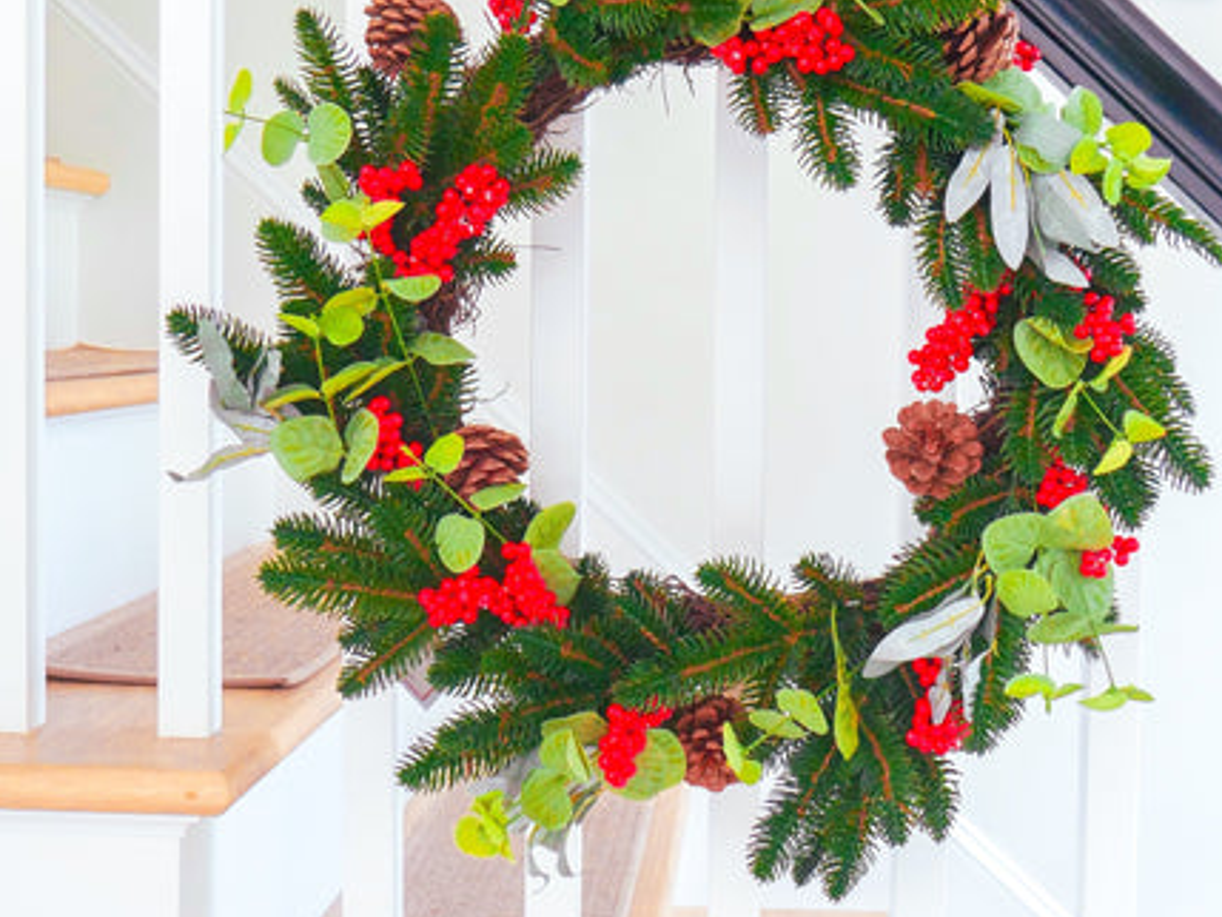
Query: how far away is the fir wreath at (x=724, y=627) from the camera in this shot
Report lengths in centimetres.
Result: 101.5 cm
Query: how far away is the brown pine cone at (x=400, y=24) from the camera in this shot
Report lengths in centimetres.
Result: 101.7 cm
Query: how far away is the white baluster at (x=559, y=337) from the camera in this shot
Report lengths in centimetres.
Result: 109.3 cm
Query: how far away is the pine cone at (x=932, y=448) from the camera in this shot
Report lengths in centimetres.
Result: 102.2 cm
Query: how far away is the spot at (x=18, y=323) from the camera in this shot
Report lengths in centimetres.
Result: 109.1 cm
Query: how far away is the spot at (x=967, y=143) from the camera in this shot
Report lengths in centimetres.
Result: 99.5 cm
